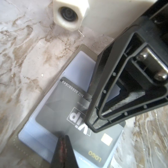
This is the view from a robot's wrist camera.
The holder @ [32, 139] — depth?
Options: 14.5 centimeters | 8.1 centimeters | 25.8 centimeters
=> 8.1 centimeters
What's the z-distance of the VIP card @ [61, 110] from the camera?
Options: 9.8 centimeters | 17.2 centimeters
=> 9.8 centimeters
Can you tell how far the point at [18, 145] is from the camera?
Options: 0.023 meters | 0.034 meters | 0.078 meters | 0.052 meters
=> 0.078 meters
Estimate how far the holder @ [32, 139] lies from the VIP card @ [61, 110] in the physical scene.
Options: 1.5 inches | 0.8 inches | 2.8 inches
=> 1.5 inches
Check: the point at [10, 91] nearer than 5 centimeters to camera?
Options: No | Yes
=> No
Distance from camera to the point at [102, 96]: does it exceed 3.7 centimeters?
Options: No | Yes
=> Yes
